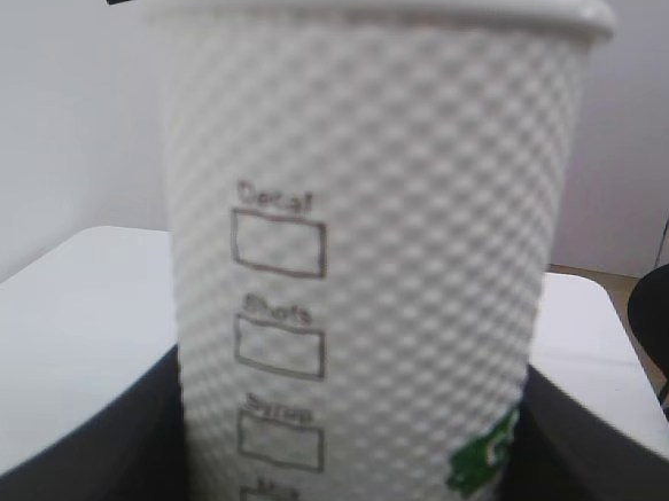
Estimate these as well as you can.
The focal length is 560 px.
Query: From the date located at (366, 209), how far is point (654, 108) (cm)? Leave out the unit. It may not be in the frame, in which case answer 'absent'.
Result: absent
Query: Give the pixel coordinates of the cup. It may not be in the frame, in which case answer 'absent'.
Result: (366, 267)
